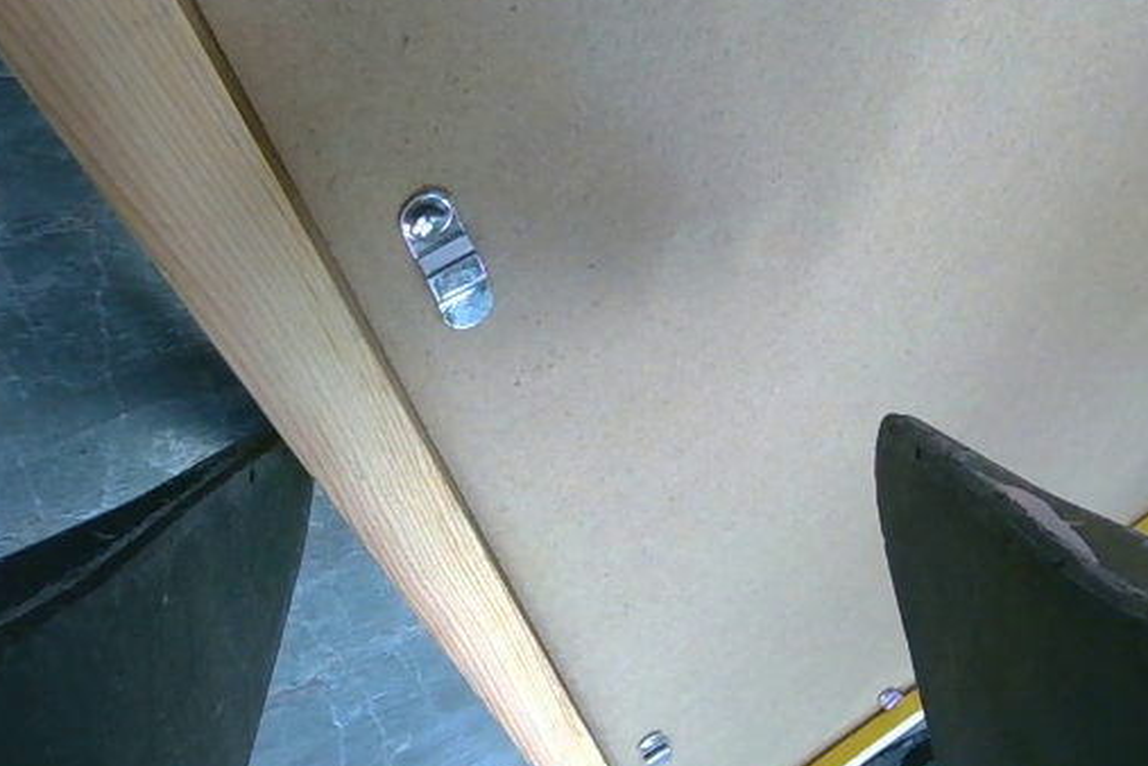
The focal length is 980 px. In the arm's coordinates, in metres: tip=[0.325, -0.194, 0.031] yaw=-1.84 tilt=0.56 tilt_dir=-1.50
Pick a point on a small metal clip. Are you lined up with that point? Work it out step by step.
Small metal clip: at (435, 236)
Spot straight below the gripper: (540, 375)
Error right in the image: about -0.014 m
Error up in the image: about 0.033 m
Image right, in the arm's axes = (cos(yaw), sin(yaw)) = (cos(-1.84), sin(-1.84)) = (-0.266, -0.964)
Image up, in the arm's axes = (-sin(yaw), cos(yaw)) = (0.964, -0.266)
Move = error right * image right + error up * image up = -0.014 * (-0.266, -0.964) + 0.033 * (0.964, -0.266) = (0.036, 0.005) m
Target = tip + move = (0.325, -0.194) + (0.036, 0.005) = (0.361, -0.189) m
Length of the move = sqrt(0.036^2 + 0.005^2) = 0.036 m
Lined up (within 0.02 m)? 0.036 >= 0.02, so no
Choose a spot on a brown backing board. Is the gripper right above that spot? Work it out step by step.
Brown backing board: at (902, 78)
Spot straight below the gripper: (540, 375)
Error right in the image: about 0.068 m
Error up in the image: about 0.036 m
Image right, in the arm's axes = (cos(yaw), sin(yaw)) = (cos(-1.84), sin(-1.84)) = (-0.266, -0.964)
Image up, in the arm's axes = (-sin(yaw), cos(yaw)) = (0.964, -0.266)
Move = error right * image right + error up * image up = 0.068 * (-0.266, -0.964) + 0.036 * (0.964, -0.266) = (0.017, -0.075) m
Target = tip + move = (0.325, -0.194) + (0.017, -0.075) = (0.342, -0.269) m
Length of the move = sqrt(0.017^2 + (-0.075)^2) = 0.077 m
Lined up (within 0.02 m)? 0.077 >= 0.02, so no
